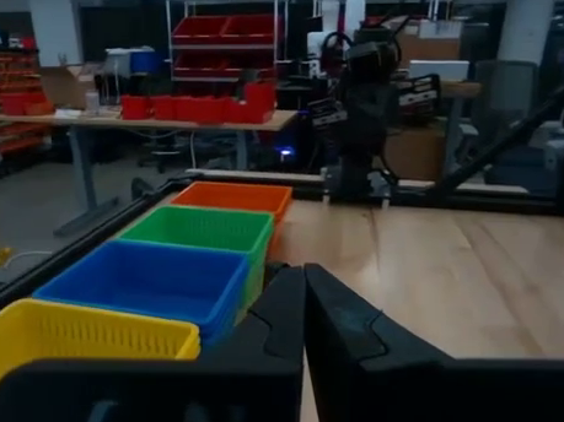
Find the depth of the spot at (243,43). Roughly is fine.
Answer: About 3.65 m.
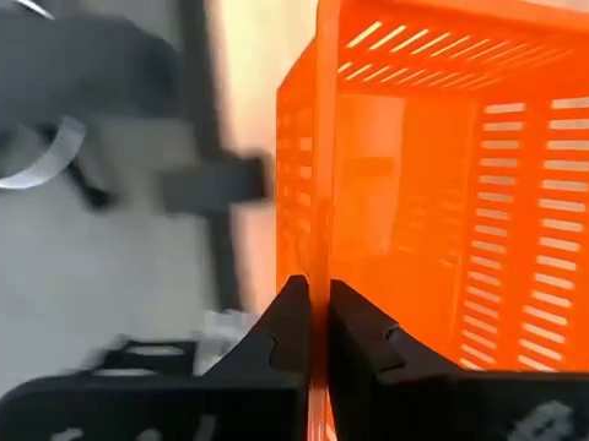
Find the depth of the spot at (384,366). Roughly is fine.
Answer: About 0.06 m.
